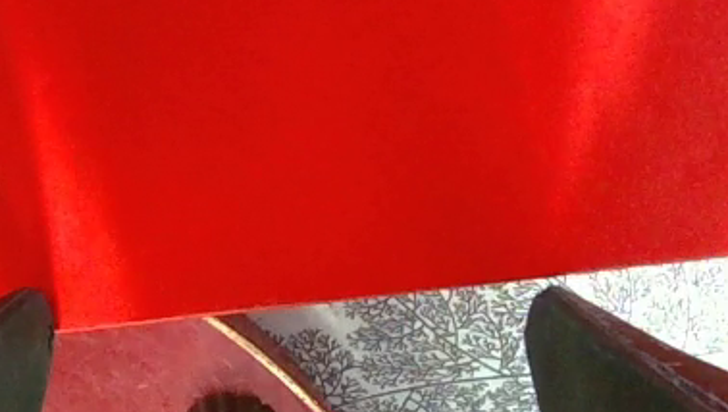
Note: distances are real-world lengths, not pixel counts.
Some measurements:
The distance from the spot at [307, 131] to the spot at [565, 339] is 0.053 m.
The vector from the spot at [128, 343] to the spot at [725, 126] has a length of 0.166 m.
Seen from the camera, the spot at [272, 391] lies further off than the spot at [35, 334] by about 0.105 m.
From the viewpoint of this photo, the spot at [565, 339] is 0.133 m away.
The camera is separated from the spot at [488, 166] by 0.141 m.
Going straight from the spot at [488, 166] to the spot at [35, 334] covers 0.081 m.
